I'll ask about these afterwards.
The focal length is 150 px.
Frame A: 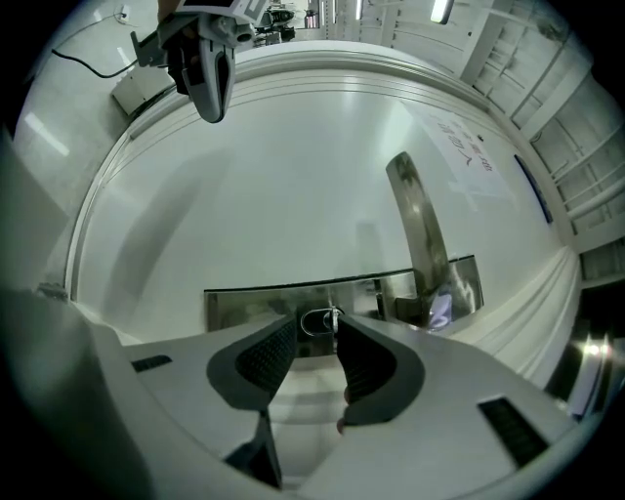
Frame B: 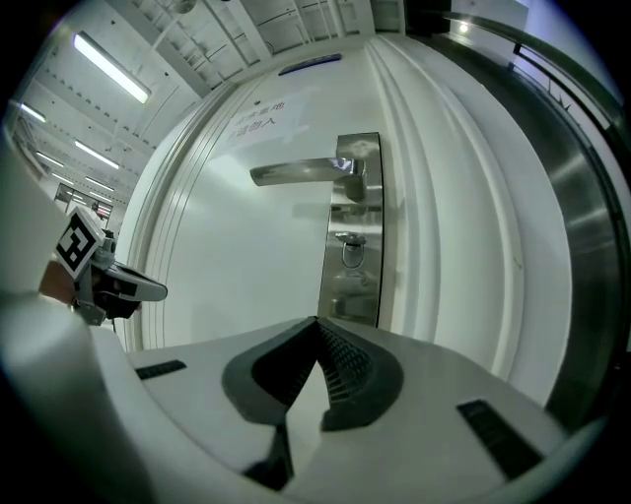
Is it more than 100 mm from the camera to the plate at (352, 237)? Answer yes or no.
yes

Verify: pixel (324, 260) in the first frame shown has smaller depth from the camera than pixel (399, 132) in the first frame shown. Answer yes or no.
yes

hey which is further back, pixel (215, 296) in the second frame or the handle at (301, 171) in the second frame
pixel (215, 296) in the second frame

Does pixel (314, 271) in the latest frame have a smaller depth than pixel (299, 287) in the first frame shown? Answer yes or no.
no

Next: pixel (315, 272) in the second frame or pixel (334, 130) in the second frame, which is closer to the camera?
pixel (315, 272) in the second frame

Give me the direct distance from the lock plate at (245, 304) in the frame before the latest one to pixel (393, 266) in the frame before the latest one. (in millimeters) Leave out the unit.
158

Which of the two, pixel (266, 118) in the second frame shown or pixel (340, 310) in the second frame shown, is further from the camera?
pixel (266, 118) in the second frame shown

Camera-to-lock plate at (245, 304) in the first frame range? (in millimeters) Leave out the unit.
134

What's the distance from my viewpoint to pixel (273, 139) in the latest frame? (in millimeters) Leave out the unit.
283

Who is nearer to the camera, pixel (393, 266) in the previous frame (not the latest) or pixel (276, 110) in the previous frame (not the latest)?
pixel (393, 266) in the previous frame (not the latest)

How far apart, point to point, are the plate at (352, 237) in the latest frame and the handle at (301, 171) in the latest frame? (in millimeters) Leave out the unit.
93

